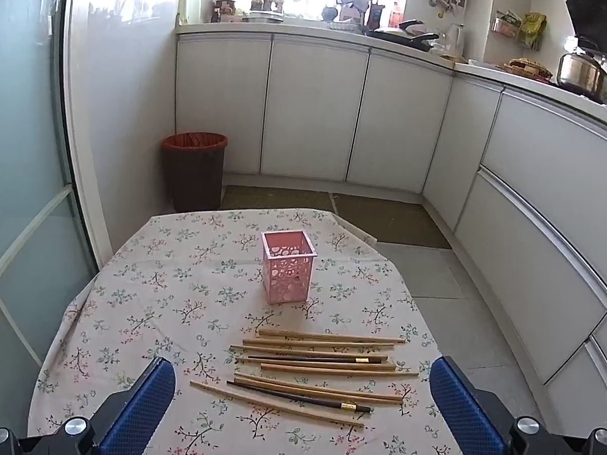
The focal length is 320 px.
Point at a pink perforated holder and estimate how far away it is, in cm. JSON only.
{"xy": [280, 274], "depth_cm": 50.1}
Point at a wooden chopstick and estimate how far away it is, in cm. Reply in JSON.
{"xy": [319, 415], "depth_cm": 38.4}
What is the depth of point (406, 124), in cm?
126.6
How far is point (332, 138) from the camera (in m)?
1.312
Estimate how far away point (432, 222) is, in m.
1.428
